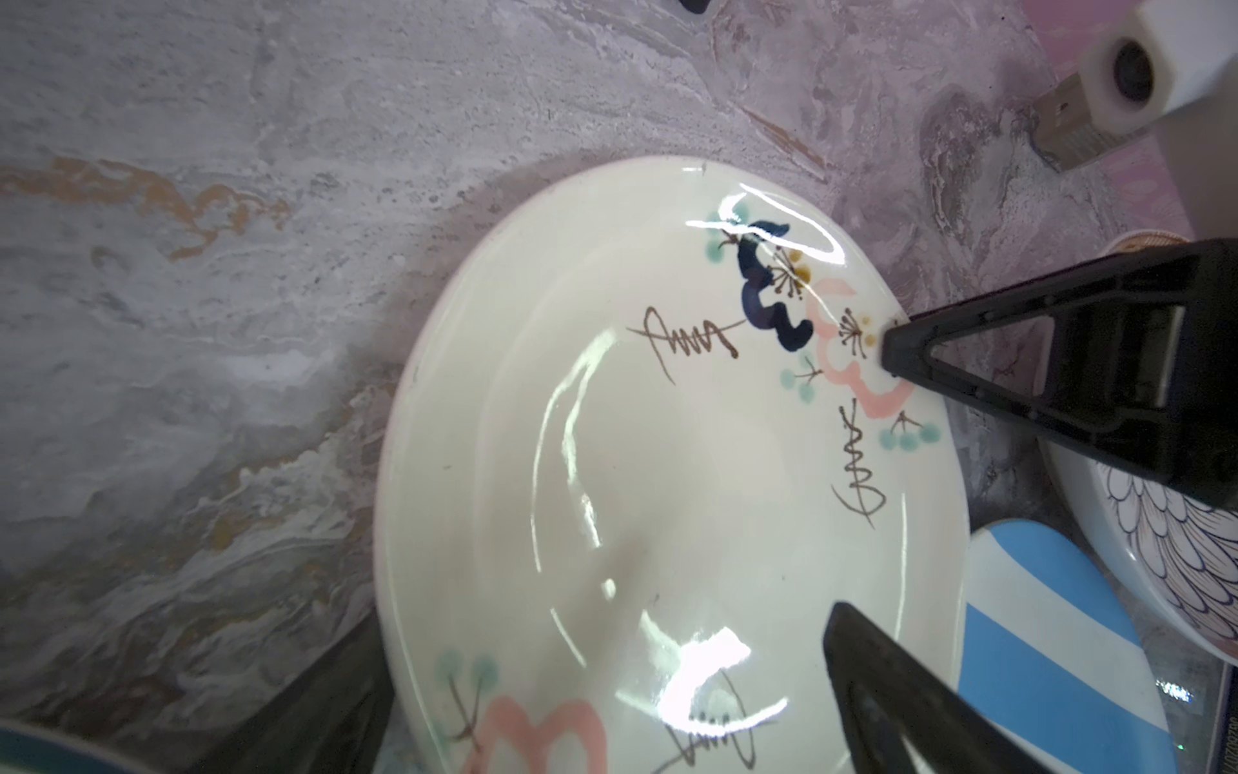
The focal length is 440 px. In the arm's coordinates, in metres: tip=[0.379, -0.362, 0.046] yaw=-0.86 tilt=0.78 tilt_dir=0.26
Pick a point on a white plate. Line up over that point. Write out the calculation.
White plate: at (638, 501)
Where the gripper would land: (575, 605)
Offset right in the image ≈ 0.020 m
Offset up in the image ≈ 0.025 m
Image right, in the arm's axes = (cos(yaw), sin(yaw)) = (cos(-0.86), sin(-0.86)) = (0.652, -0.758)
Image up, in the arm's axes = (-sin(yaw), cos(yaw)) = (0.758, 0.652)
Move = offset right · image right + offset up · image up = 0.020 · (0.652, -0.758) + 0.025 · (0.758, 0.652) = (0.032, 0.001) m
Target = tip + move = (0.379, -0.362) + (0.032, 0.001) = (0.411, -0.361) m
Distance to move = √(0.032² + 0.001²) = 0.032 m
Already lined up (within 0.02 m)? 0.032 ≥ 0.02, so no
